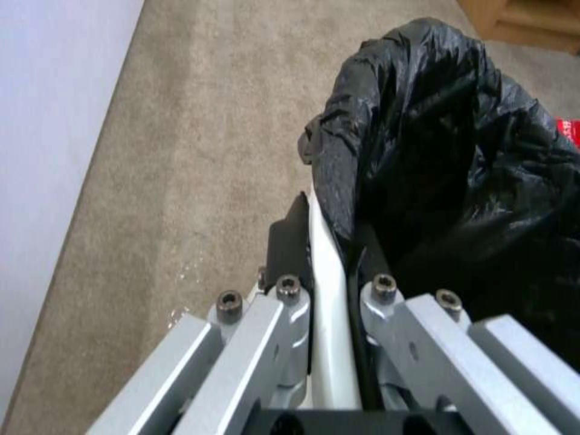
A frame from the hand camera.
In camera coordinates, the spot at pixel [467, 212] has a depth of 19.7 cm.
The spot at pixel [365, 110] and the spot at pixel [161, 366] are 10.7 cm apart.
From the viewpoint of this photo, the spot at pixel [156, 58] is 70.1 cm away.
